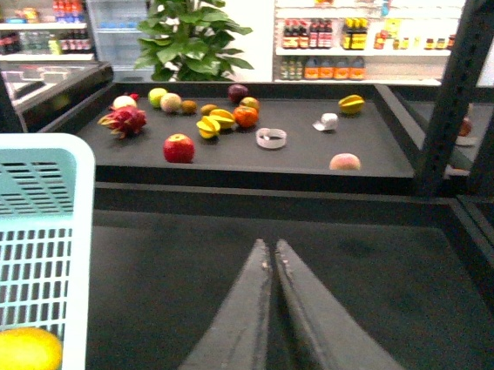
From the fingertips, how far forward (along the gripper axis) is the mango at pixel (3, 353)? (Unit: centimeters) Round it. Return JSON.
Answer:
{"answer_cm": 16}
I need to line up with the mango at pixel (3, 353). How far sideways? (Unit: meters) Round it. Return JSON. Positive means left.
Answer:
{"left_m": 0.27}
